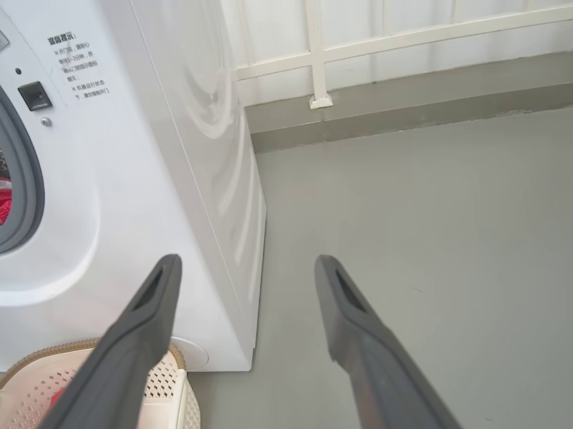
Is the spot at column 512, row 202 or is the spot at column 230, row 22 the farther one from the camera?

the spot at column 230, row 22

Say which is more distant from the camera: the spot at column 80, row 27 or the spot at column 367, row 268.

the spot at column 367, row 268

Work out how far the spot at column 547, row 188 is from the camera's viewpoint. In centimeters, please.

72.9 cm

What depth does the camera see the spot at column 571, row 10 at in centimeters?

102.0 cm

From the camera, how far is the spot at column 250, row 43 in centimeters?

104.0 cm

